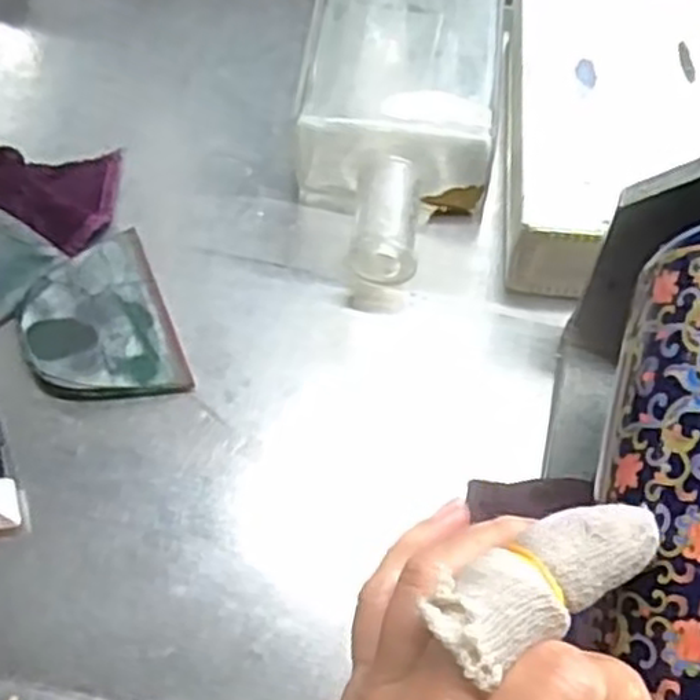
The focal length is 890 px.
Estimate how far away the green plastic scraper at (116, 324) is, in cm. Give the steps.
Edge pixels: (112, 232), (175, 394)
Real size ≈ 7.3 cm
Size in pixels = sqrt((175 - 112)^2 + (394 - 232)^2) = 174 px
Distance = focal length * real size / size in pixels = 890 * 7.3 / 174 = 37.3 cm
